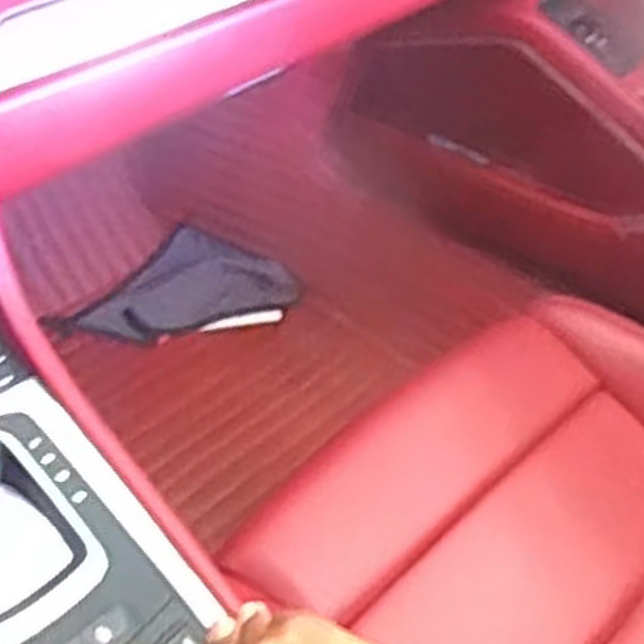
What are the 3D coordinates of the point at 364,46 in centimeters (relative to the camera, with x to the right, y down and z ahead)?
(4.5, -28.7, 110.6)

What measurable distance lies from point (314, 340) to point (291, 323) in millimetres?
37

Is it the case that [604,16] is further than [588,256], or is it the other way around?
[588,256]

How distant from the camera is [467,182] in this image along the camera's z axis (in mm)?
1138

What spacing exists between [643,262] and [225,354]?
46.9 centimetres

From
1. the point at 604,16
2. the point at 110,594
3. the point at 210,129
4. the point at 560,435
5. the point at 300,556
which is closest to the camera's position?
the point at 110,594

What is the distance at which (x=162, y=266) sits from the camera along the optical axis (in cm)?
127.8

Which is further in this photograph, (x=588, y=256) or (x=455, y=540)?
(x=588, y=256)

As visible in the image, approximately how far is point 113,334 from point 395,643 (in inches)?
23.81

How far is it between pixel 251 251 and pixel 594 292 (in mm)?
405

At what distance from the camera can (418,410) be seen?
2.684 ft

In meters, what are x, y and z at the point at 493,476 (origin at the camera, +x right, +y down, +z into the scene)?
(0.130, 0.117, 0.811)

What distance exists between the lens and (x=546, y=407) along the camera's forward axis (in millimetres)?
864

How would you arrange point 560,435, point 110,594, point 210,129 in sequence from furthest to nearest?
point 210,129, point 560,435, point 110,594

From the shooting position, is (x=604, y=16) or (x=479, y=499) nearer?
(x=479, y=499)

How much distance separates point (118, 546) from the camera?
1.914ft

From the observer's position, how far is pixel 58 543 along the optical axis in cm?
58.5

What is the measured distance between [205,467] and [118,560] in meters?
0.517

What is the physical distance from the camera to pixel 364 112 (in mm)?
1151

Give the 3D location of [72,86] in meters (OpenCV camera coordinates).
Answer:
(-0.160, -0.151, 0.691)

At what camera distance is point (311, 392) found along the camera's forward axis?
46.49 inches

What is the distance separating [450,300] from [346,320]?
4.98 inches

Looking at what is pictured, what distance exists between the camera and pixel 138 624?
564 millimetres
